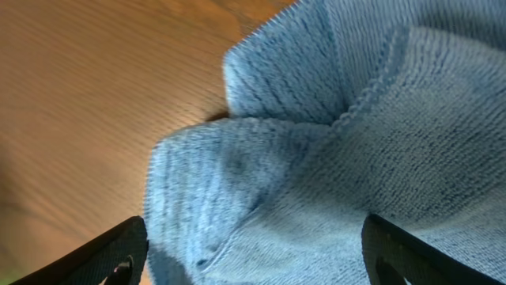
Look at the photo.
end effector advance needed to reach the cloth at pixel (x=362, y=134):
2.9 cm.
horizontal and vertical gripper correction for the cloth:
Right 4.7 cm and up 2.9 cm.
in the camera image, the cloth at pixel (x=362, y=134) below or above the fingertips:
Above.
